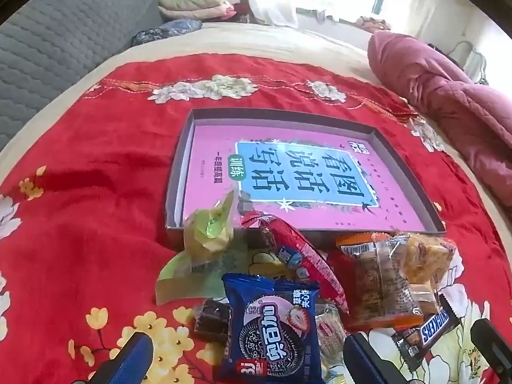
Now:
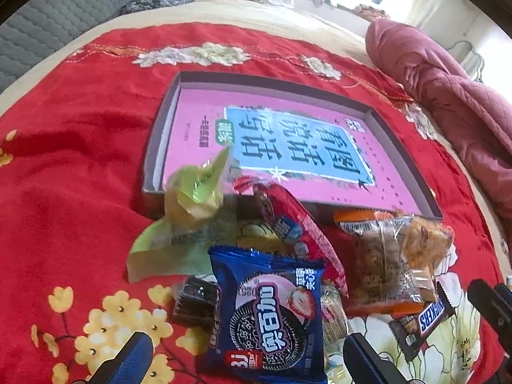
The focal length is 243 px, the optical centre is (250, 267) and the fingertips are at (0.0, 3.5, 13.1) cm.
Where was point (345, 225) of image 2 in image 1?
[345, 248]
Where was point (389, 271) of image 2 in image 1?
[386, 288]
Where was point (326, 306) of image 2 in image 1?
[326, 322]
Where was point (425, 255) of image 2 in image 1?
[425, 269]
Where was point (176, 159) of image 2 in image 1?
[194, 195]
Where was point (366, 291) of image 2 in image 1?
[366, 307]
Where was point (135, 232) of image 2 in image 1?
[161, 262]
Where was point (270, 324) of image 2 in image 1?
[272, 337]
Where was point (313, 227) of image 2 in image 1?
[312, 253]
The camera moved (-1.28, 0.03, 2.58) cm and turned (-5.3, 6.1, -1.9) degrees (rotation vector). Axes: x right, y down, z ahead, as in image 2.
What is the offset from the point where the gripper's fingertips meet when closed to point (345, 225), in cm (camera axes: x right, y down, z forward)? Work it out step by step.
Match in image 1: (345, 248)
Lens distortion: small
Corrected for the turn = (345, 248) rotated by (5.3, -6.1, 1.9) degrees = (318, 229)
Disparity in x = 318 − 345 = -27 px
Pixels from centre = 318 − 250 = 68 px
Depth = (focal length × move right − pixels from centre × move ahead) / disparity = (243 × (-1.28) − 68 × 2.58) / (-27) = (-311.04 − 175.44) / (-27) = -486.48 / (-27) = 18.0 cm
Right of the camera ≈ 7.5 cm
Down from the camera ≈ -3.3 cm
Offset = (right, down, depth) − fingertips = (7.5, -3.3, 18.0) − (0.0, 3.5, 13.1) = (7.5, -6.8, 4.9) cm
Between the fingers? no
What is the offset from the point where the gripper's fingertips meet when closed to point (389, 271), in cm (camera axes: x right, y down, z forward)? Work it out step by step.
Match in image 1: (386, 288)
Lens distortion: large, but it mostly cancels out here
Corrected for the turn = (386, 288) rotated by (5.3, -6.1, 1.9) degrees = (353, 269)
Disparity in x = 353 − 389 = -36 px
Pixels from centre = 353 − 250 = 103 px
Depth = (focal length × move right − pixels from centre × move ahead) / disparity = (243 × (-1.28) − 103 × 2.58) / (-36) = (-311.04 − 265.74) / (-36) = -576.78 / (-36) = 16.0 cm
Right of the camera ≈ 10.4 cm
Down from the camera ≈ 0.3 cm
Offset = (right, down, depth) − fingertips = (10.4, 0.3, 16.0) − (0.0, 3.5, 13.1) = (10.4, -3.2, 2.9) cm
Between the fingers? no
